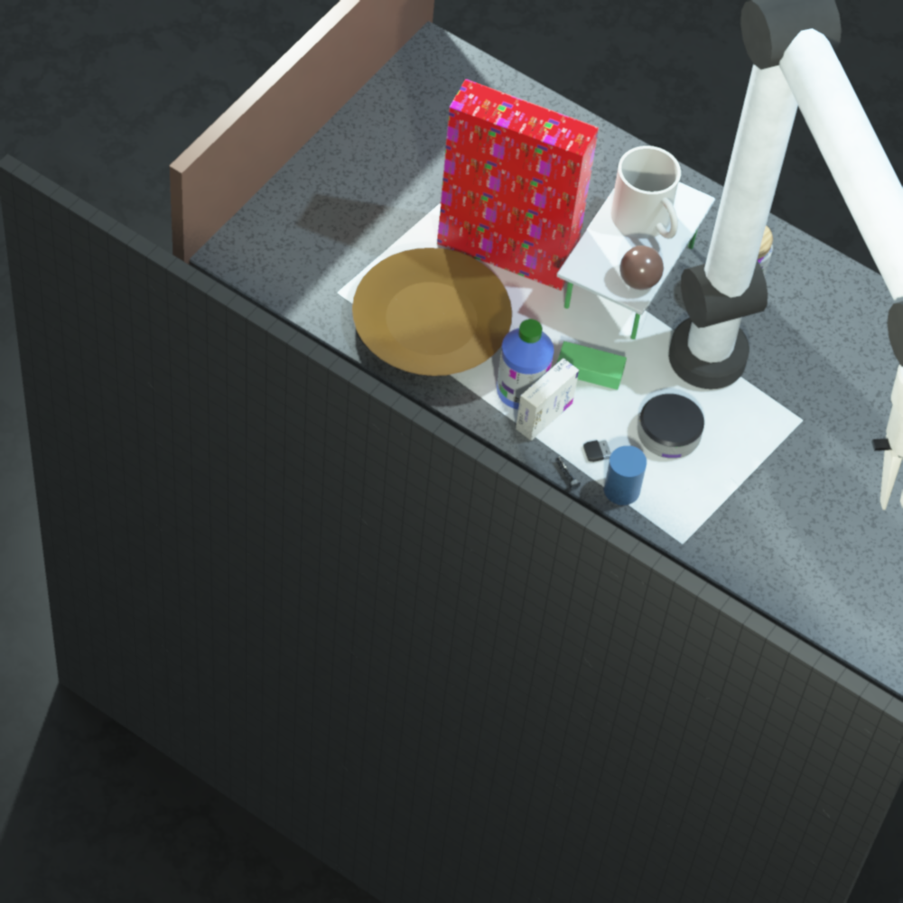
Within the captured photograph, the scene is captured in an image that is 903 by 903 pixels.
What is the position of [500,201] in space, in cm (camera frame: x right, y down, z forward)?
(6.5, -33.0, 344.8)

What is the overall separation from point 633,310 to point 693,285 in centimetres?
10.7

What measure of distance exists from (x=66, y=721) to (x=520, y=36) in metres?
1.617

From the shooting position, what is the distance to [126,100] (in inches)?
183.41

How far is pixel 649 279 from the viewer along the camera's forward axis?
11.157ft

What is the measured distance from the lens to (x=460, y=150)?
340.0cm

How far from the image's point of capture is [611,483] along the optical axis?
3327 millimetres

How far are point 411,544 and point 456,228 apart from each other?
0.655 m

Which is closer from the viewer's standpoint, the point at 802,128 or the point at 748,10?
the point at 748,10

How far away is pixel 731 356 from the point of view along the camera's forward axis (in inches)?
136.08

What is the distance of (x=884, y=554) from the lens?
3338 mm

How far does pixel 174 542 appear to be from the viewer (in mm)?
3400

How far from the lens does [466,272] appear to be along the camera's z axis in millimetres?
3533

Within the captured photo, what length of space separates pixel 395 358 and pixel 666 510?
1.353 ft

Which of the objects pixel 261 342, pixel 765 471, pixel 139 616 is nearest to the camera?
pixel 261 342

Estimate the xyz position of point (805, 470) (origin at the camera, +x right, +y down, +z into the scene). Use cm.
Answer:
(46.1, 2.4, 340.4)

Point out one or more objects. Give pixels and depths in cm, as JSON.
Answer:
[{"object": "mug", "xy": [646, 193], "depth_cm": 341.1}, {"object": "plate", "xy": [432, 311], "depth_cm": 350.5}]

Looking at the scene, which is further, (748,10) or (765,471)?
(765,471)
